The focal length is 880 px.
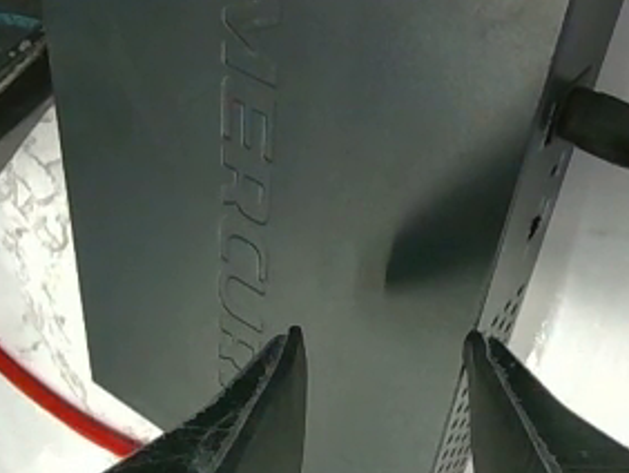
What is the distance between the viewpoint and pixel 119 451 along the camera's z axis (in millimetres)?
316

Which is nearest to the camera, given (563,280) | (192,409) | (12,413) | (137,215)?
(563,280)

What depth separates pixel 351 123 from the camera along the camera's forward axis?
13.6 cm

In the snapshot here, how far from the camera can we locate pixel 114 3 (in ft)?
0.51

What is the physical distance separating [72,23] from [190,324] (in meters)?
0.07

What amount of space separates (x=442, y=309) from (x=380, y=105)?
0.04 m

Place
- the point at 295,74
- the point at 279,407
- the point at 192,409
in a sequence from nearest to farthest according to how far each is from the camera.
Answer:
the point at 279,407 < the point at 295,74 < the point at 192,409

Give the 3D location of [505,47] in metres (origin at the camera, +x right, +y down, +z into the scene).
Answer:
(0.025, -0.025, 0.113)

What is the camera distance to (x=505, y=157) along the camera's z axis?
0.12 m

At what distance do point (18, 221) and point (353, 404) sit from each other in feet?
0.48

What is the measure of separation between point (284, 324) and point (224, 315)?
0.02m

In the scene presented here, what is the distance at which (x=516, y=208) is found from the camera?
128 millimetres

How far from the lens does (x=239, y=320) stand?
18.3 cm

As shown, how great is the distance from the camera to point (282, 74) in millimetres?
140

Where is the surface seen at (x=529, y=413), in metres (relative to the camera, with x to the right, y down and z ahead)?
(0.026, 0.021, 0.103)

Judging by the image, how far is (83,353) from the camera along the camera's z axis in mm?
299

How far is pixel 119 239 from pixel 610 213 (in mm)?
106

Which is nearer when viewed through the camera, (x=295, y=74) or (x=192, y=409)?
(x=295, y=74)

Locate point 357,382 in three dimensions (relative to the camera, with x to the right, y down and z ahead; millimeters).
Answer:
(9, 28, 170)

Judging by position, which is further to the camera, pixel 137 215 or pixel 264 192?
pixel 137 215

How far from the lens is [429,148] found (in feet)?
0.42

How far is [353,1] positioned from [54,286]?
19.0 cm

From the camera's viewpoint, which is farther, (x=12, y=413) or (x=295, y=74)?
(x=12, y=413)
